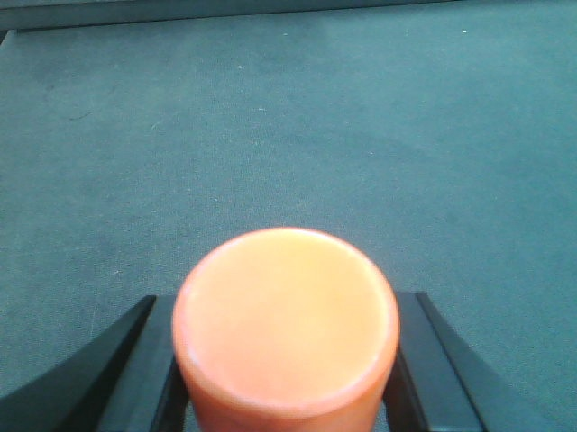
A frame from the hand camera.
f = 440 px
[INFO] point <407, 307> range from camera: 11cm.
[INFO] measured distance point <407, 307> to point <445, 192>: 45cm.
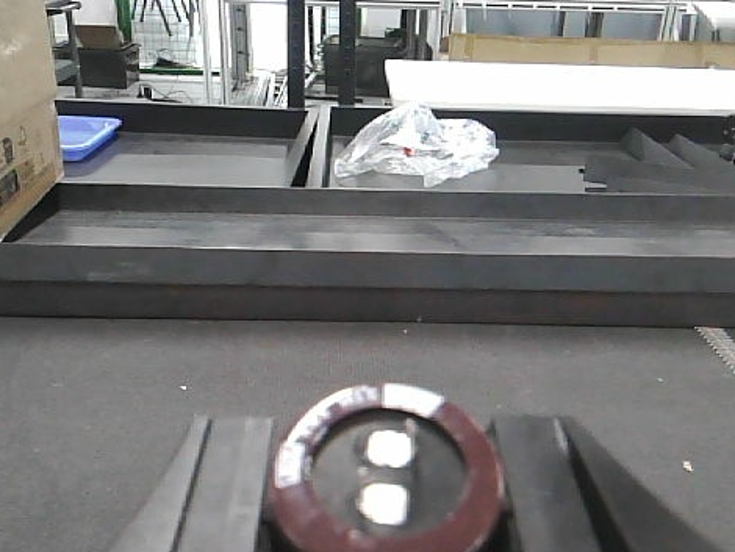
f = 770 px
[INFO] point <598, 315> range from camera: 76cm.
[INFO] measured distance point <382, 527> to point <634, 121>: 173cm.
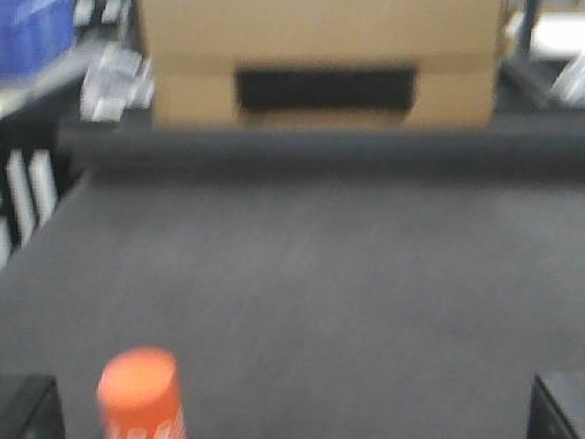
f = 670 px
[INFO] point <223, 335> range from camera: 59cm.
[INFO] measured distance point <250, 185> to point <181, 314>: 32cm.
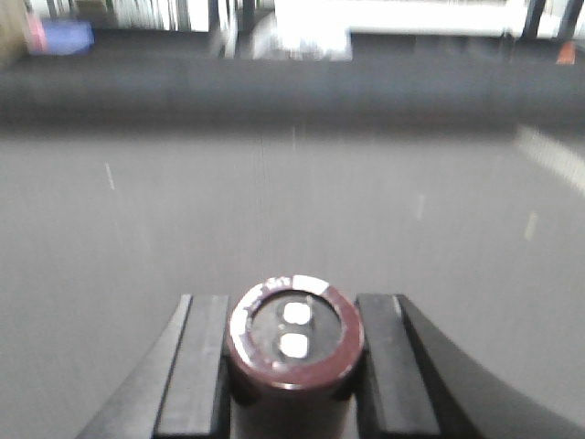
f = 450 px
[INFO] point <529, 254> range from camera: 38cm.
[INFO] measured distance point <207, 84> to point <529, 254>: 38cm.
